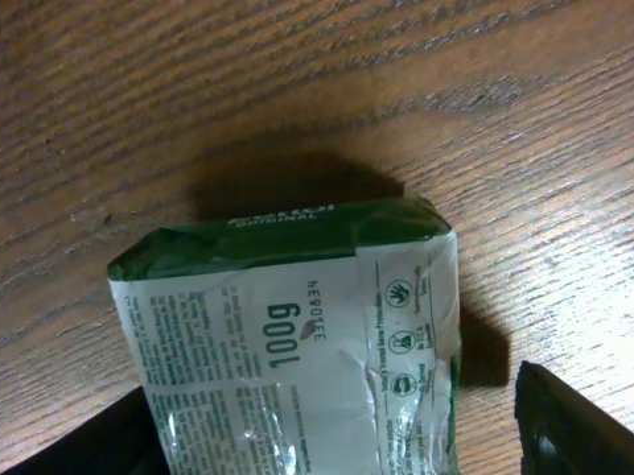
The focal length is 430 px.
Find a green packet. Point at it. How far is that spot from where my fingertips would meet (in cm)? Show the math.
Where the fingertips would meet: pixel (334, 393), depth ≈ 9.5 cm
Green packet: pixel (288, 308), depth ≈ 6.4 cm
Ahead = object depth - fingertip depth = 6.4 - 9.5 = -3.1 cm
Right of the fingertips ≈ -0.7 cm
Down from the fingertips ≈ -2.4 cm
Total distance = √(ahead² + right² + down²) = √((-3.1)² + (-0.7)² + (-2.4)²) = 4.0 cm
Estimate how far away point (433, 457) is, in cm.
7.5
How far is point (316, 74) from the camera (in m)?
0.084
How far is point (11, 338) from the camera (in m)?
0.101
